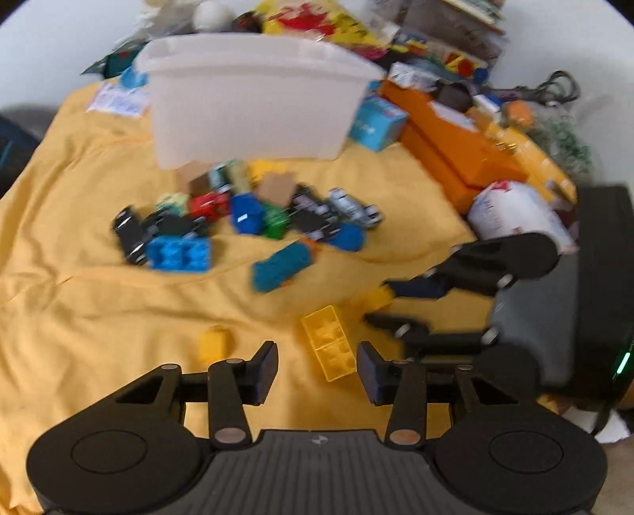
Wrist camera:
> Teleop here, how wide is the long yellow brick at (329, 343) so I can set the jaws?
Somewhere near 2.7 centimeters.
> Need to know how long the long yellow brick at (329, 343) is before moving on.
Roughly 5.0 centimeters at its longest.
> How far back from the lens is the long yellow brick at (329, 343)?
About 19.9 centimeters from the camera.
